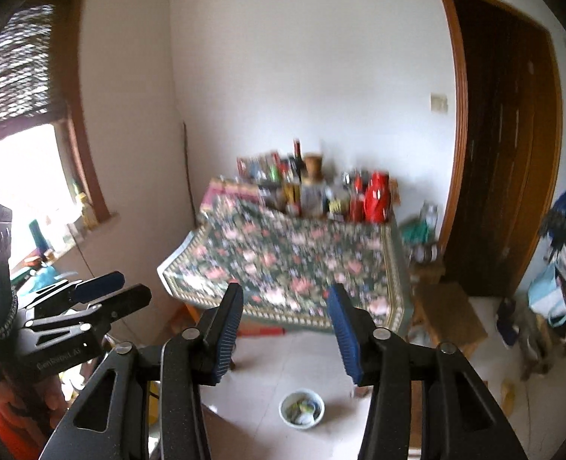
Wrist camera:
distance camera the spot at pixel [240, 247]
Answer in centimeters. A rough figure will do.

approx. 79 centimeters

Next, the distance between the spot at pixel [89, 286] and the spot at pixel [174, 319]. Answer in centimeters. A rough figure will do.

approx. 135 centimeters

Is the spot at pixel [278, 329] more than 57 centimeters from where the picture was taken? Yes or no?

yes

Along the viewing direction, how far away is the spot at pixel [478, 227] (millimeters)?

approx. 1536 millimeters

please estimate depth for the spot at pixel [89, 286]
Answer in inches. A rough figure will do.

approx. 6 inches

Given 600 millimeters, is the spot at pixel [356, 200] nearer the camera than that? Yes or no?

no

